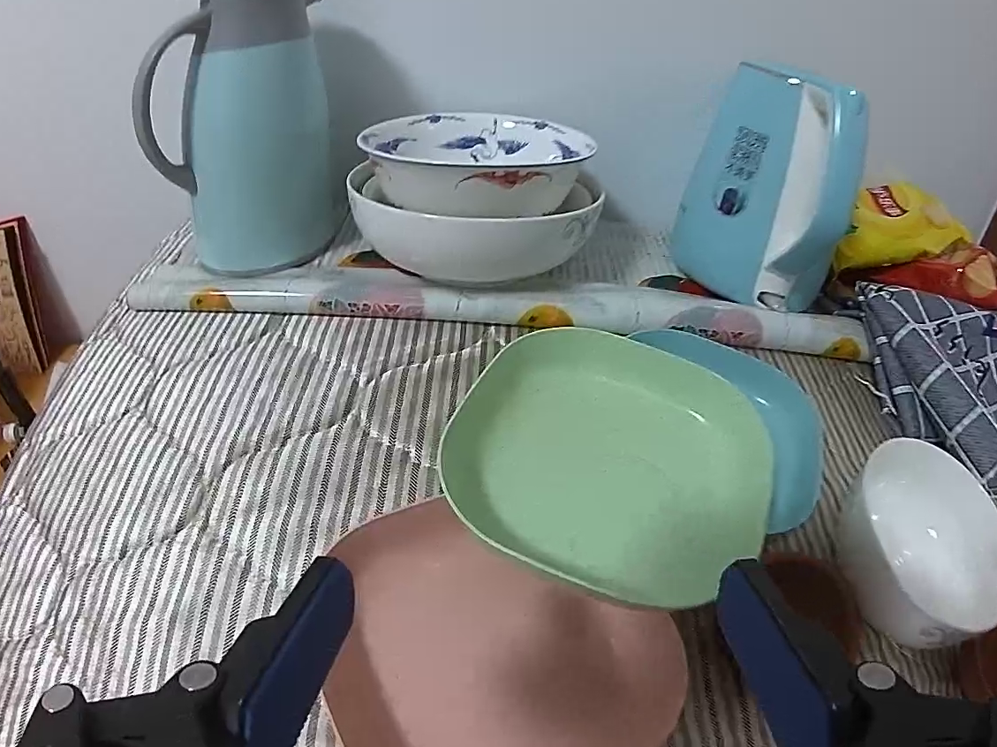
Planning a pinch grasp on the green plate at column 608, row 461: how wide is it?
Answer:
approximately 14.4 cm
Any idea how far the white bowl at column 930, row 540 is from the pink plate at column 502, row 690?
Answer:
approximately 26.1 cm
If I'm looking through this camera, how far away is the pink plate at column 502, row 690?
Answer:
approximately 20.8 cm
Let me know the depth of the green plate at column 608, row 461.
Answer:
approximately 25.9 cm
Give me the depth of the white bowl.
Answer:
approximately 25.9 cm
